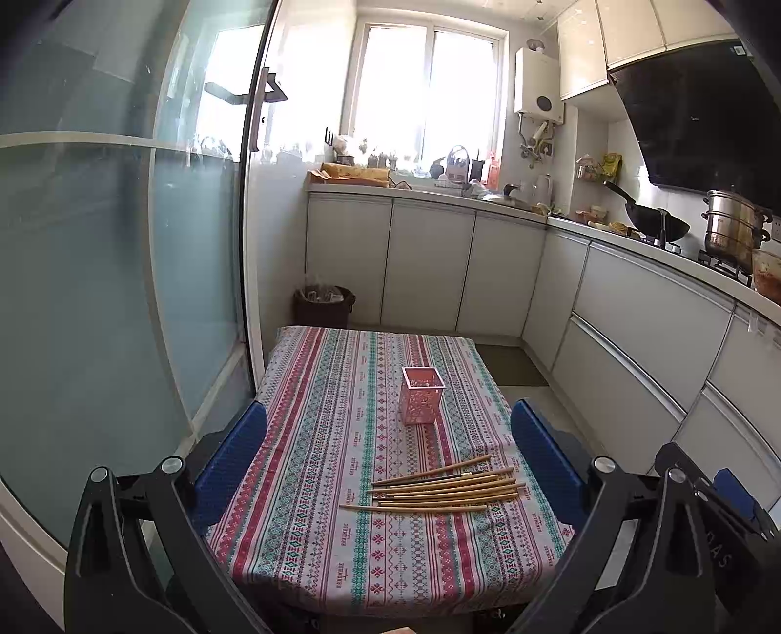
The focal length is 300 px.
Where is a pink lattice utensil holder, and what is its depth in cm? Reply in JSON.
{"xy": [421, 386], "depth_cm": 62.5}
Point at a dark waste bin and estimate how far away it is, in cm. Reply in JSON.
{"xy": [307, 313], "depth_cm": 126.2}
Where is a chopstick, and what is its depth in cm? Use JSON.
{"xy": [481, 459], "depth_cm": 51.6}
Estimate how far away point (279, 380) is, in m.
0.674
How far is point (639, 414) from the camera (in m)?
0.670
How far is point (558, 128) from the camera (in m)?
1.519
